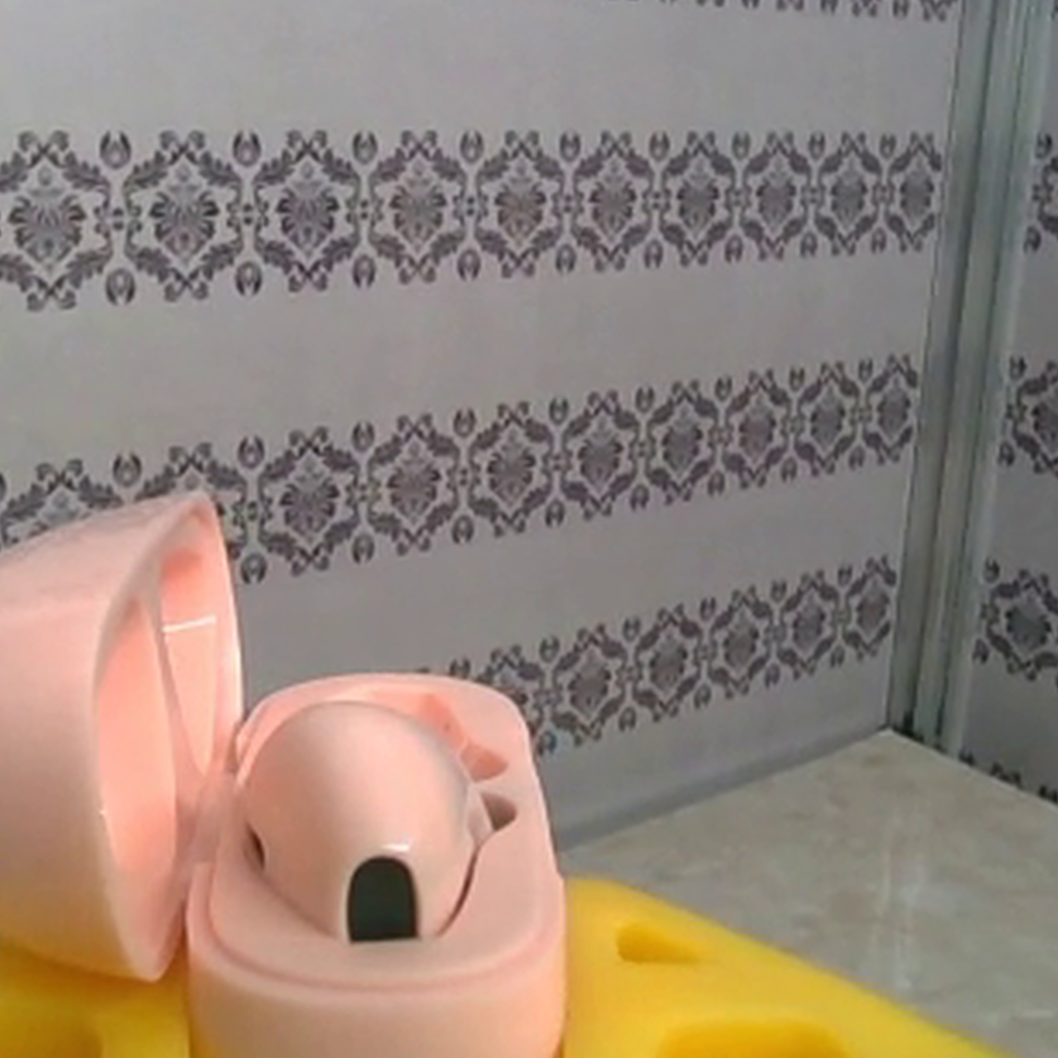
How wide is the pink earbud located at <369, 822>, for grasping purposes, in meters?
0.014m

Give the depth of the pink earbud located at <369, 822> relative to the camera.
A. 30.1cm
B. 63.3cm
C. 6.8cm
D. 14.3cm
C

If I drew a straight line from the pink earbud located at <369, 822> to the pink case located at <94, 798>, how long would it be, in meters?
0.014m

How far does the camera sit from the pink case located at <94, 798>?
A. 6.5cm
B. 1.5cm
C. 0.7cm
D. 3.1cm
A

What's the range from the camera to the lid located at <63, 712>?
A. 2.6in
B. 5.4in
A

